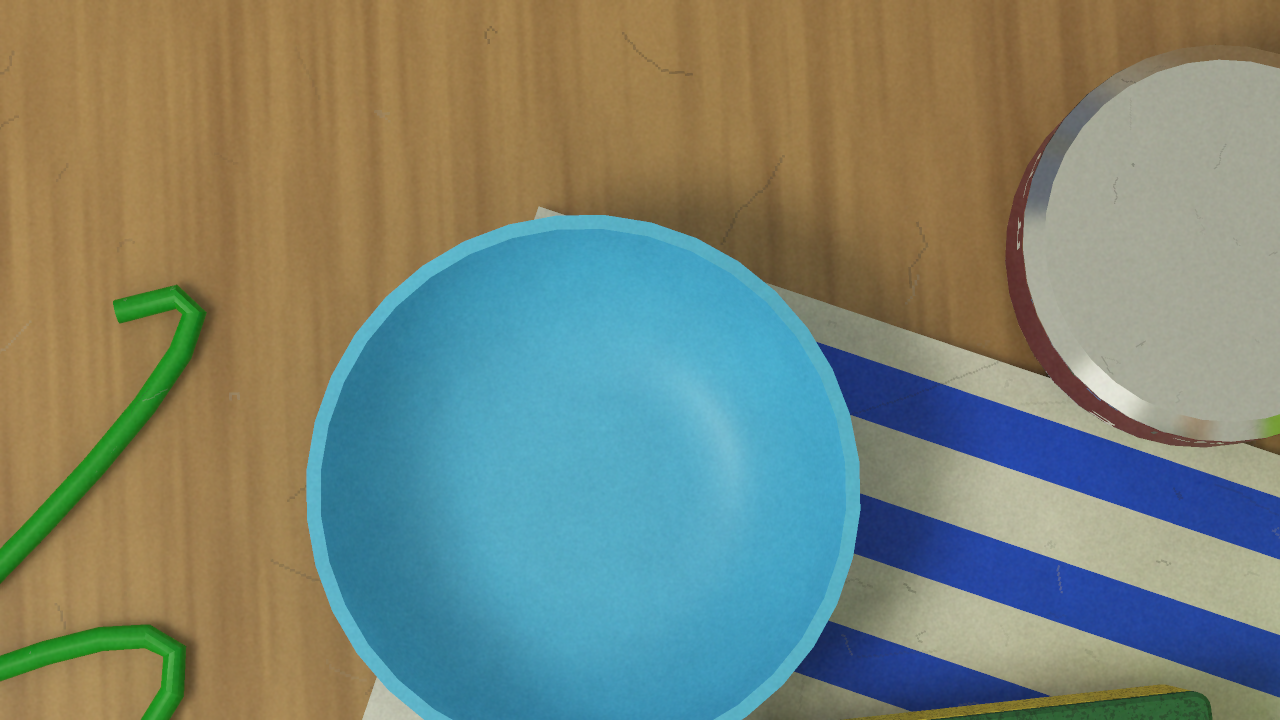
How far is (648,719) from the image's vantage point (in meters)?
0.56

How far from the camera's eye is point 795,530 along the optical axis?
0.56m

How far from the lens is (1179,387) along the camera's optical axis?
0.55 meters

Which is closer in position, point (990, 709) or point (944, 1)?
point (990, 709)

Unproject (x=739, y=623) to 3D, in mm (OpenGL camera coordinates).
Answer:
(22, -57, -566)

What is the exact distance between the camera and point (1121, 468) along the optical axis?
581mm

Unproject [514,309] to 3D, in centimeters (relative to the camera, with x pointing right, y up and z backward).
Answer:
(-2.8, 1.1, -57.2)

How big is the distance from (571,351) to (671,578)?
5.5 centimetres

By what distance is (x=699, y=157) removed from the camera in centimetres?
58.9

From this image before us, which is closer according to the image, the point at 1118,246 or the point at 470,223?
the point at 1118,246

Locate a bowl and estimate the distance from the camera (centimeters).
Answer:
(583, 480), 57.7 centimeters

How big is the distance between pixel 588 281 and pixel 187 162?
9.7 cm

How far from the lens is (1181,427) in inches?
21.62

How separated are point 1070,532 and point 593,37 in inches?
6.09

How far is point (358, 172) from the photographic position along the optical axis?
0.59 meters

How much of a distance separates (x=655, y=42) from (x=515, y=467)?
10.2 centimetres

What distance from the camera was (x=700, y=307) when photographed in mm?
567

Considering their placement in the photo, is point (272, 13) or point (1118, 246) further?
point (272, 13)
